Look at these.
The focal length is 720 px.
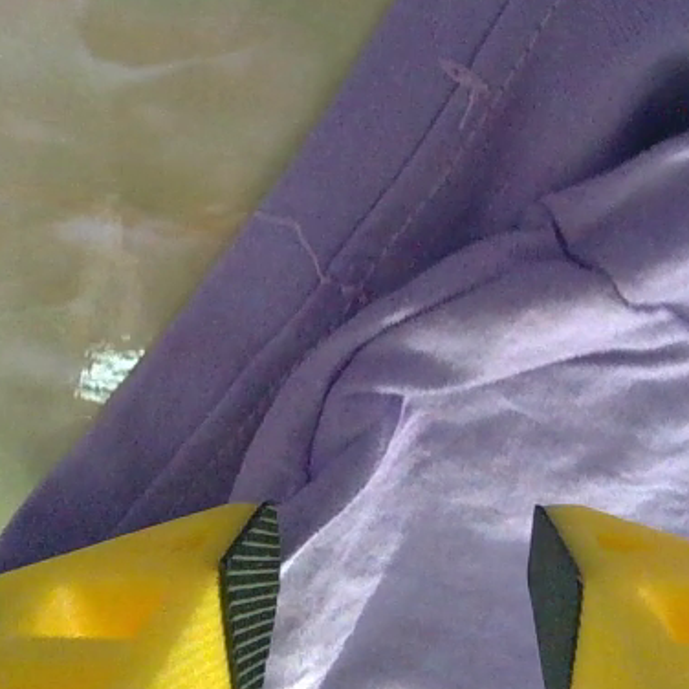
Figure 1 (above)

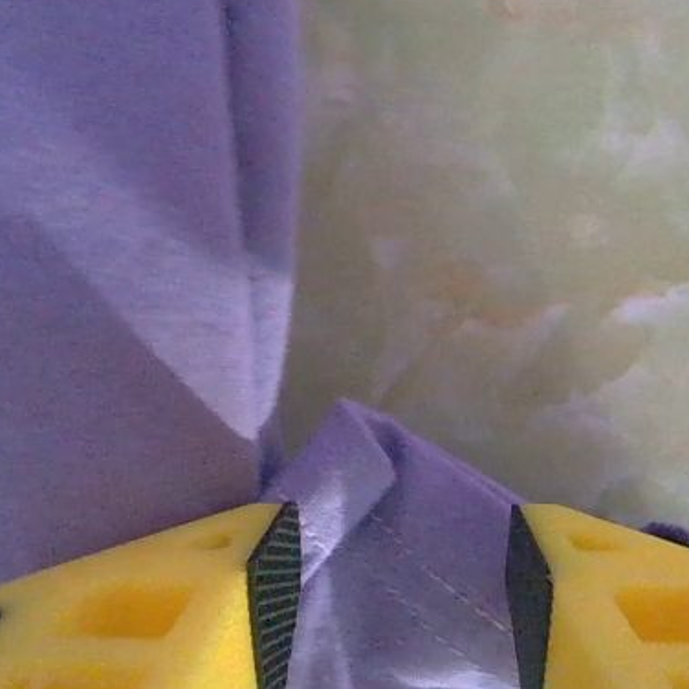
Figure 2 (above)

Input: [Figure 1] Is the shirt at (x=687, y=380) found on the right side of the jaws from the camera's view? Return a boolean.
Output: True
